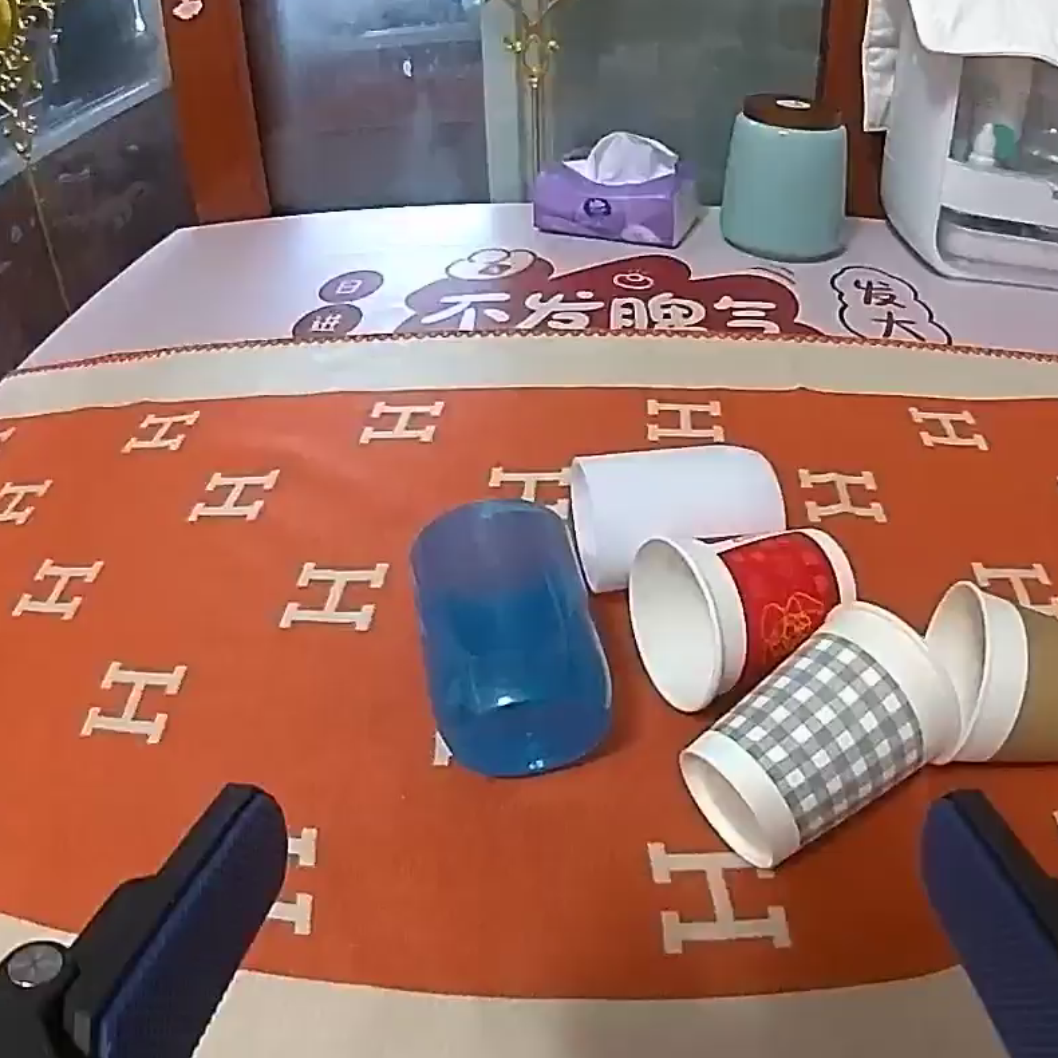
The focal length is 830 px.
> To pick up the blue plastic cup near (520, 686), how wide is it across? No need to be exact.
The real-world width of the blue plastic cup near (520, 686) is close to 3 in.
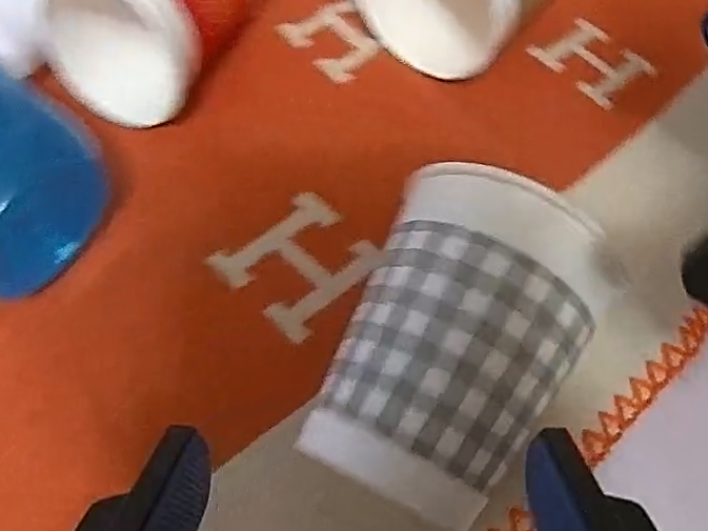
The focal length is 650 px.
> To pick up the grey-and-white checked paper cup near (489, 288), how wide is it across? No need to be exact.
The real-world width of the grey-and-white checked paper cup near (489, 288) is close to 2 in.
